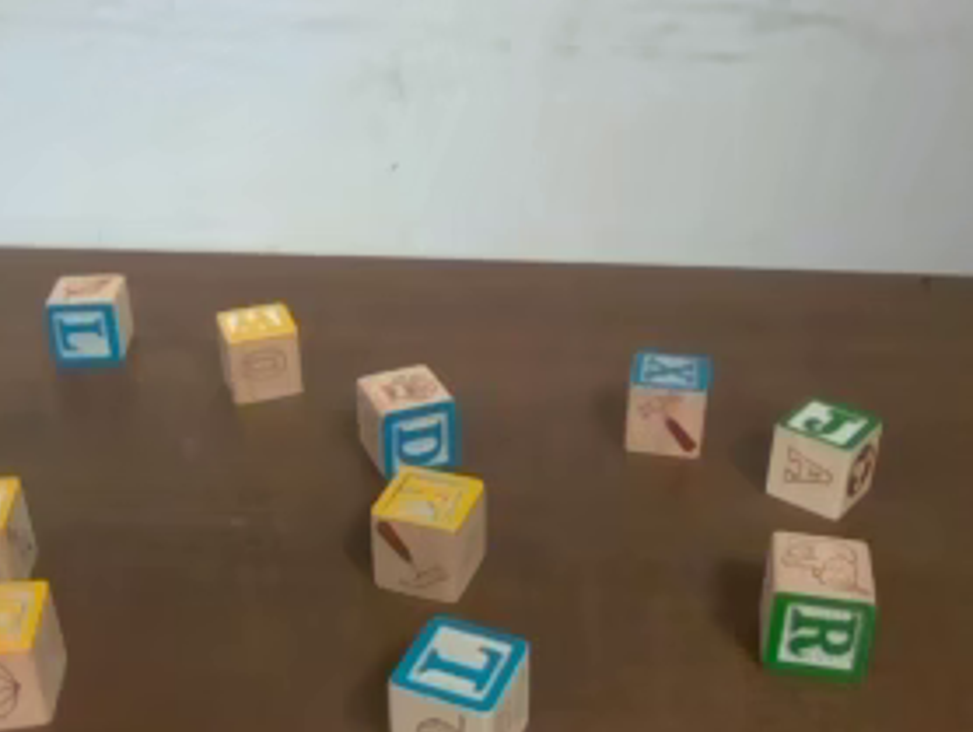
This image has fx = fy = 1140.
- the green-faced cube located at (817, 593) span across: 1.3 in
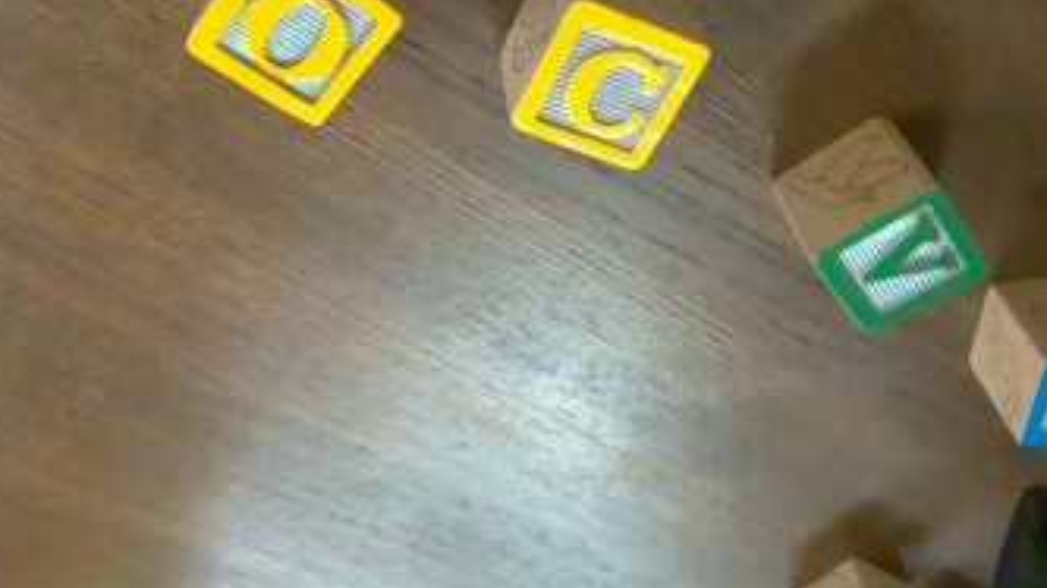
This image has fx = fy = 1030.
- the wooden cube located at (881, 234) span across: 1.2 in
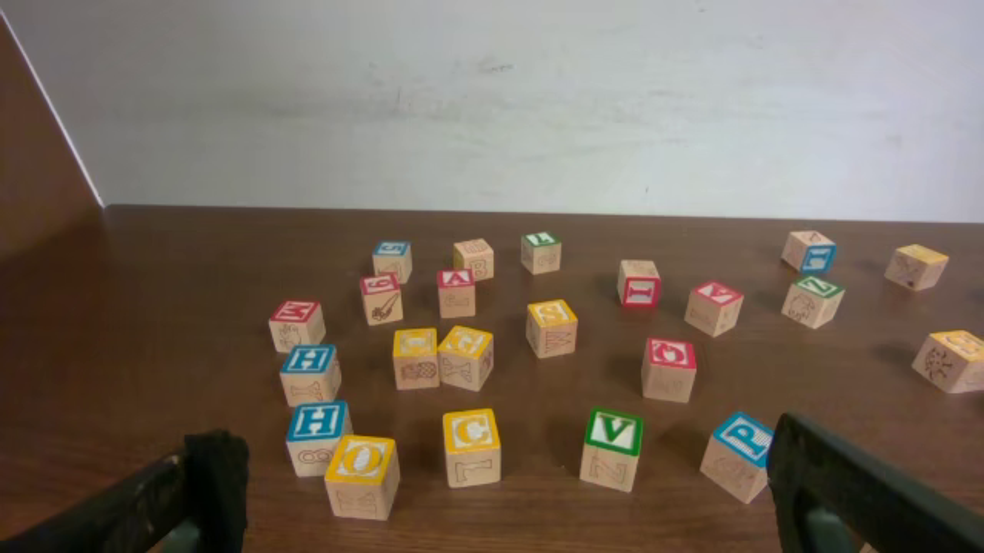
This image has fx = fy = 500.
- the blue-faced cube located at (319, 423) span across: 1.1 in
